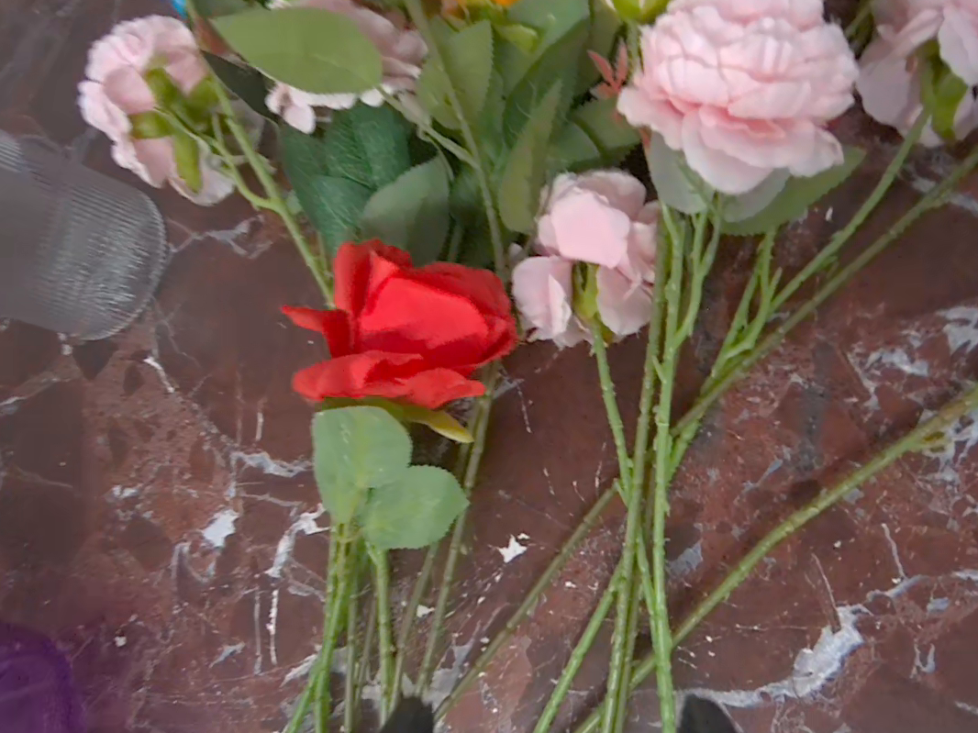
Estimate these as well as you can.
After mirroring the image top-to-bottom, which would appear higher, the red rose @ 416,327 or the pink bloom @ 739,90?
the red rose

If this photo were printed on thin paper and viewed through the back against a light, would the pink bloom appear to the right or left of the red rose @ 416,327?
left

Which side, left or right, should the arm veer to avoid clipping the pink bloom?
left

